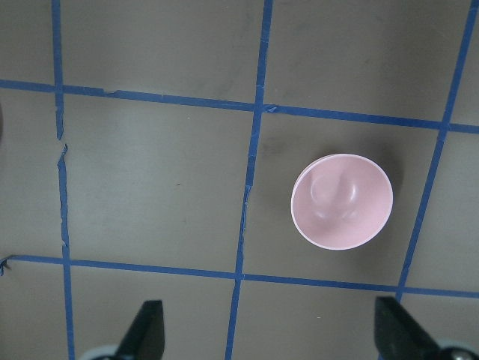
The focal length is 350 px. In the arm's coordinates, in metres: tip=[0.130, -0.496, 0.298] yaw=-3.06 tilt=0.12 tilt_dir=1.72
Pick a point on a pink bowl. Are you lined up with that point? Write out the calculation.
Pink bowl: pixel (341, 198)
Spot straight below the gripper: (249, 173)
Offset right in the picture ≈ 0.120 m
Offset up in the picture ≈ -0.036 m
Picture right, in the arm's axes = (cos(yaw), sin(yaw)) = (cos(-3.06), sin(-3.06)) = (-0.997, -0.082)
Picture up, in the arm's axes = (-sin(yaw), cos(yaw)) = (0.082, -0.997)
Move = offset right × picture right + offset up × picture up = 0.120 × (-0.997, -0.082) + (-0.036) × (0.082, -0.997) = (-0.123, 0.026) m
Goal = tip + move = (0.130, -0.496) + (-0.123, 0.026) = (0.007, -0.470) m
Length of the move = √((-0.123)² + 0.026²) = 0.126 m
Lined up (within 0.02 m)? 0.126 ≥ 0.02, so no
